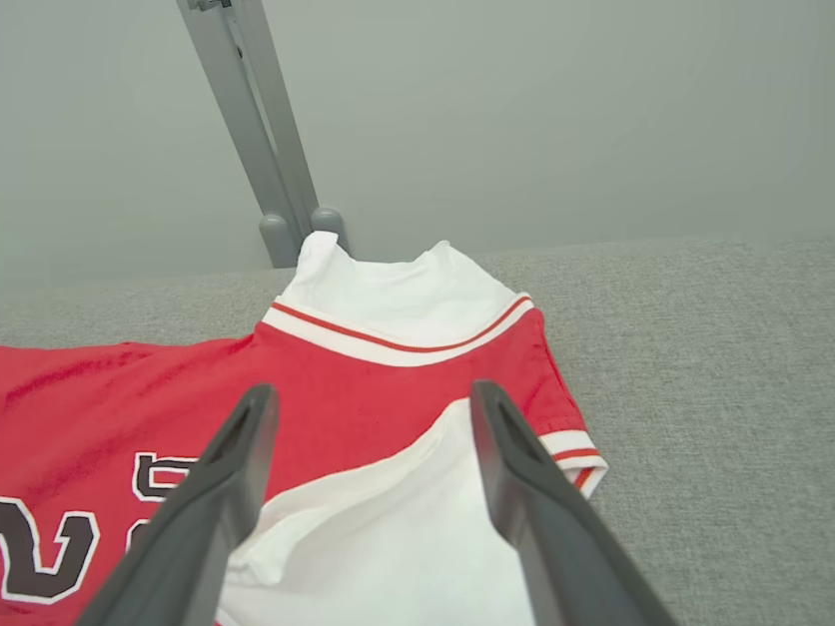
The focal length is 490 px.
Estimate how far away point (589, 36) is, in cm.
43.5
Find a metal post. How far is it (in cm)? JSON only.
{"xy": [262, 130], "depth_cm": 54.3}
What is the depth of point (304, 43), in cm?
47.2
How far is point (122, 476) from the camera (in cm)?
23.5
